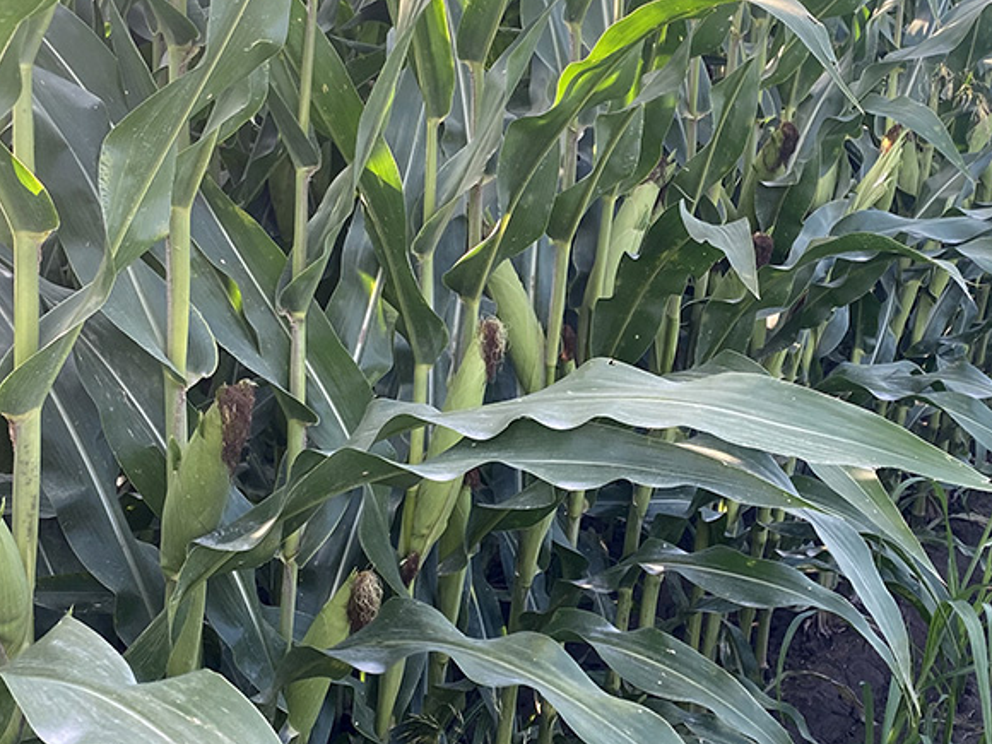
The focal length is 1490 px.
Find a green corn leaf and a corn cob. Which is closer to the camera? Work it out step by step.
Green corn leaf: at (710, 416), depth ≈ 125.9 cm
Corn cob: at (445, 490), depth ≈ 156.7 cm
Comparison: 125.9 < 156.7
Answer: green corn leaf
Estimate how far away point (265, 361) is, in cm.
147.8
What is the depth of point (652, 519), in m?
2.177
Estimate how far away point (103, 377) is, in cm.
142.0
